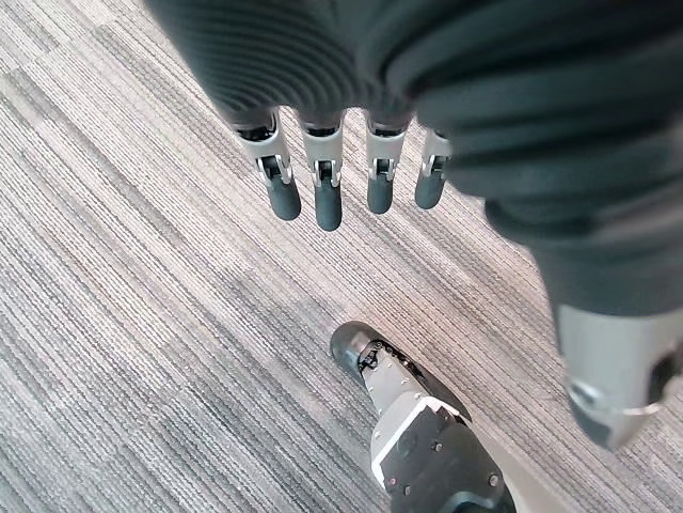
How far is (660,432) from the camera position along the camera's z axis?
17.38 inches

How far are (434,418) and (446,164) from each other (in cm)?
21.0

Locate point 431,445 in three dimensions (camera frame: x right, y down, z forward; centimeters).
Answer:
(5.2, 11.5, 20.6)

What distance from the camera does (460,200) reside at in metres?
0.514

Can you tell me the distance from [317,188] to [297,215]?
0.027 metres

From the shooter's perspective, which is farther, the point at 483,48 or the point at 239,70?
the point at 239,70

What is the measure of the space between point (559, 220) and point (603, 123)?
0.041 feet

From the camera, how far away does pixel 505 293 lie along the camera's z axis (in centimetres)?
47.4

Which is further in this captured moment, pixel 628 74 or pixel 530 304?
pixel 530 304

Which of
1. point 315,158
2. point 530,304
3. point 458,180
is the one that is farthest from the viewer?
point 530,304

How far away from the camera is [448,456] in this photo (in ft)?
0.615

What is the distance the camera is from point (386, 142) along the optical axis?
0.136 m

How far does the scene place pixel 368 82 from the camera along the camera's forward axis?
6.8 centimetres

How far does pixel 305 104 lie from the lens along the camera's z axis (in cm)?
8.2

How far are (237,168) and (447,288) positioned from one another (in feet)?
1.196

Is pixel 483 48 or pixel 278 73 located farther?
pixel 278 73

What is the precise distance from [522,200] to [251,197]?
0.481m

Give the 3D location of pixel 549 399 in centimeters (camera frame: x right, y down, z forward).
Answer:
(26.8, 18.0, 43.4)

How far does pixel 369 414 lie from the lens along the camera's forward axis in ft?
1.369

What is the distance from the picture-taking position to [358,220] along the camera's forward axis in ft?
1.607

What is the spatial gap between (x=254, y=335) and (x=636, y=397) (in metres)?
0.419

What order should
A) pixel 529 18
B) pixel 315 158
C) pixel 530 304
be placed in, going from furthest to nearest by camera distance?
pixel 530 304 → pixel 315 158 → pixel 529 18

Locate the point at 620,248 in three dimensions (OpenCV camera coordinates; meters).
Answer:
(0.035, -0.002, 0.042)
